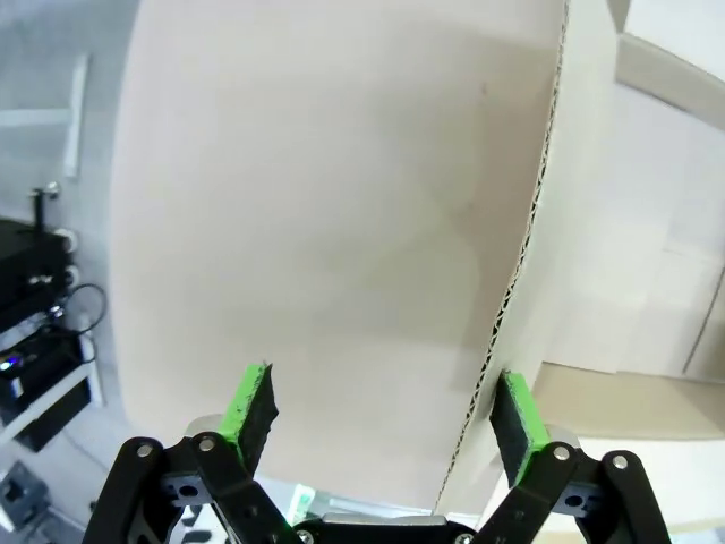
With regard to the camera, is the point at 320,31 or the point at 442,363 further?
the point at 442,363

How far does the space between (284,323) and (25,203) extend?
1.69 meters

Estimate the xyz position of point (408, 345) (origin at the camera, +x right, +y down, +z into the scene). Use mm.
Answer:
(40, 58, 351)

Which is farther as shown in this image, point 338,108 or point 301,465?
point 301,465

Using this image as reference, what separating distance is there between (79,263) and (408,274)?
1514 millimetres

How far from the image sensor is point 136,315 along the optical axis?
1.261ft

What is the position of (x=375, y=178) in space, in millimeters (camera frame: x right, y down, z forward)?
(10, -77, 311)

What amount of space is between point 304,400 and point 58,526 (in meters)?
3.27

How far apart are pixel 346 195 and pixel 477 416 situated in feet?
0.73

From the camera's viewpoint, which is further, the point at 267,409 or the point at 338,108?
the point at 338,108

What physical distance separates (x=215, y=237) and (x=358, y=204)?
0.426 ft

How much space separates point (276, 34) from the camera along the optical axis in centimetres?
28.5

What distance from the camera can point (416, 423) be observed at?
0.38 m

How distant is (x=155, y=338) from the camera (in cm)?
38.9

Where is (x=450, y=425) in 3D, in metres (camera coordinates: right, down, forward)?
(0.084, 0.142, 0.373)

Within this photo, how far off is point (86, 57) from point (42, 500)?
9.498 feet

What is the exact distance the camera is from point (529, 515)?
0.07 meters

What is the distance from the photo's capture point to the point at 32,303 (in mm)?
1097

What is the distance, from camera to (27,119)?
3.893 feet

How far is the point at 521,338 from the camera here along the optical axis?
0.15 m

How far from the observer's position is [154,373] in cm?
40.3

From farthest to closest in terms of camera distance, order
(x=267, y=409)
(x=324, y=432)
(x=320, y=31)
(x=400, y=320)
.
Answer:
1. (x=324, y=432)
2. (x=400, y=320)
3. (x=320, y=31)
4. (x=267, y=409)

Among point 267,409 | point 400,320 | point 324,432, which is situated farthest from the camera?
point 324,432
